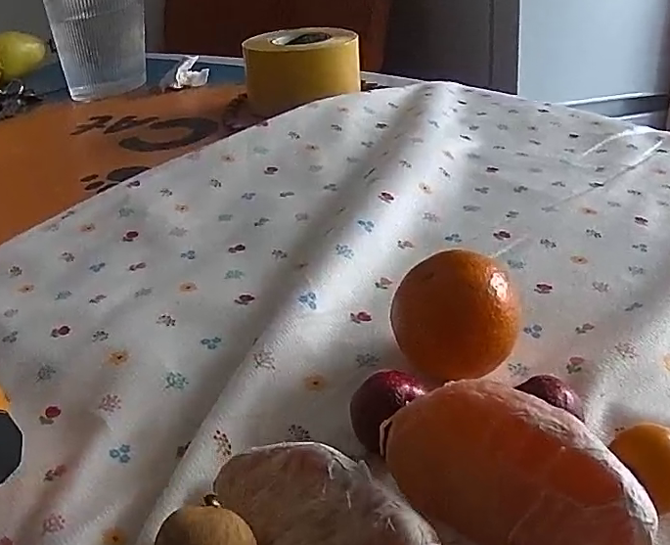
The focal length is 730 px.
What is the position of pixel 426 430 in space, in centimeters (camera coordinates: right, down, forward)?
(2.3, 3.9, 17.8)

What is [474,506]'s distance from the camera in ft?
0.550

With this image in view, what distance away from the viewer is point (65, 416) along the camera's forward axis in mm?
229

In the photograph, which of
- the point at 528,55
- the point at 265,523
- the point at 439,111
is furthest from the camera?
the point at 528,55

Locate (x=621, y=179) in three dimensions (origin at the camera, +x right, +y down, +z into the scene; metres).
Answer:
(0.153, -0.055, 0.375)

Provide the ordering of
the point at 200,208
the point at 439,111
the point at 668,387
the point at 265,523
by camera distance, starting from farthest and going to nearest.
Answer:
1. the point at 439,111
2. the point at 200,208
3. the point at 668,387
4. the point at 265,523

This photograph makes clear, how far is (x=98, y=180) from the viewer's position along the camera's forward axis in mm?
425

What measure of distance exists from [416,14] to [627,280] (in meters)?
0.873

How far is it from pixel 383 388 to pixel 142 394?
86 millimetres

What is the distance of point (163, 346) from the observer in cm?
25.5

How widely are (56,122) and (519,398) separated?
19.47 inches

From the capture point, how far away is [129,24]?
590mm

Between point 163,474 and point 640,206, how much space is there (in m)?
0.265

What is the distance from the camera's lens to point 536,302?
0.271 metres

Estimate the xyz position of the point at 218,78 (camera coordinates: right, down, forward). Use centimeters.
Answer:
(-9.8, -16.6, 60.0)

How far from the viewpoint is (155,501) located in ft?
0.637

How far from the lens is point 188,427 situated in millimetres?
223

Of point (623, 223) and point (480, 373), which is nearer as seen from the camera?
point (480, 373)

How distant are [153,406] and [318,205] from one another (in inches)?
6.03

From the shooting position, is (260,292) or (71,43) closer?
(260,292)

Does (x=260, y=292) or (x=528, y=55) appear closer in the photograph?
(x=260, y=292)

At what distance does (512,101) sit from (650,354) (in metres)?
0.316

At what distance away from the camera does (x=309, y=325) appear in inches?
9.97
